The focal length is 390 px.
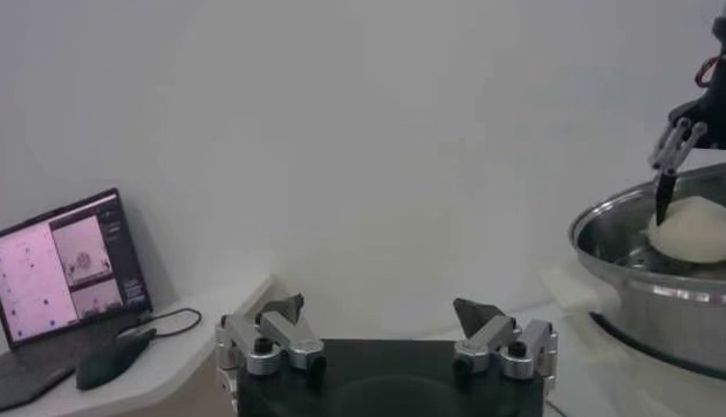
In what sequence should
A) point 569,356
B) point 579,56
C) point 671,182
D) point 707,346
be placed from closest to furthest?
point 707,346, point 671,182, point 569,356, point 579,56

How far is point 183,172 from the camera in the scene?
74.8 cm

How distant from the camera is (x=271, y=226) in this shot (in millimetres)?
740

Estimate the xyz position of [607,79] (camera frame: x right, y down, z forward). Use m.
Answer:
(0.383, -0.203, 0.597)

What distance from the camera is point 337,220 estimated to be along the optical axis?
0.716 meters

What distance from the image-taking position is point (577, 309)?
1.088 feet

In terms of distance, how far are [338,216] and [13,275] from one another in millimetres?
719

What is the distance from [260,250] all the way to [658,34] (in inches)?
29.59

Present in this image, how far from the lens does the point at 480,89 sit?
0.632m

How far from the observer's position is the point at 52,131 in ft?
2.546

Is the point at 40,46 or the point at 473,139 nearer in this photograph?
the point at 473,139

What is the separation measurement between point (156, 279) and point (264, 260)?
24.4 centimetres

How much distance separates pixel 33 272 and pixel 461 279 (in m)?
0.881

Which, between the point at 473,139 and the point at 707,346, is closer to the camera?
the point at 707,346

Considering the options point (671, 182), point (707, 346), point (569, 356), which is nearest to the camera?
point (707, 346)

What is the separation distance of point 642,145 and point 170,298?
36.04 inches

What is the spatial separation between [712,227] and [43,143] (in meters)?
1.091

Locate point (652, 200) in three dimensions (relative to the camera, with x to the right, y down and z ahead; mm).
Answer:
(340, -9, 446)

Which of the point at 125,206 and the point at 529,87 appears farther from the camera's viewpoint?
the point at 125,206

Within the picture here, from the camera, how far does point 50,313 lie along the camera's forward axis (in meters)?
0.805

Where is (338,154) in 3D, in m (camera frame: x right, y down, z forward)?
(-0.043, -0.097, 0.693)

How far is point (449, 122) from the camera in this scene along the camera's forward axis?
0.652 metres

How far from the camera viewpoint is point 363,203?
0.702m
